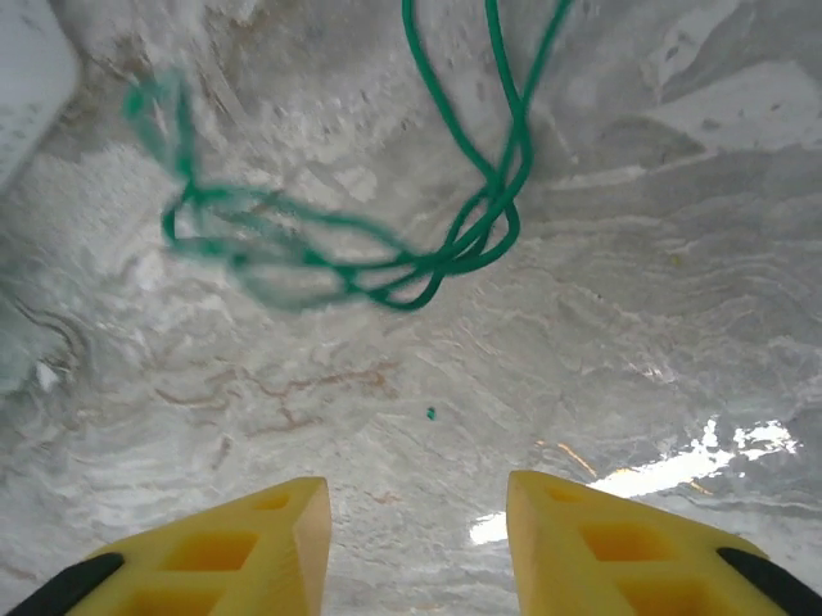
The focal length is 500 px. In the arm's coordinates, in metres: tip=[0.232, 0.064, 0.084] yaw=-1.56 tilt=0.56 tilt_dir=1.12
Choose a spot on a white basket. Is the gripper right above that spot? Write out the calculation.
White basket: at (39, 60)
Going straight down, the gripper lands at: (532, 379)
Offset right in the picture ~ -0.195 m
Offset up in the picture ~ 0.114 m
Picture right, in the arm's axes = (cos(yaw), sin(yaw)) = (cos(-1.56), sin(-1.56)) = (0.011, -1.000)
Picture up, in the arm's axes = (-sin(yaw), cos(yaw)) = (1.000, 0.011)
Move = offset right * picture right + offset up * picture up = -0.195 * (0.011, -1.000) + 0.114 * (1.000, 0.011) = (0.112, 0.196) m
Goal = tip + move = (0.232, 0.064) + (0.112, 0.196) = (0.344, 0.260) m
Length of the move = sqrt(0.112**2 + 0.196**2) = 0.226 m
Lined up (within 0.02 m)? 0.226 >= 0.02, so no
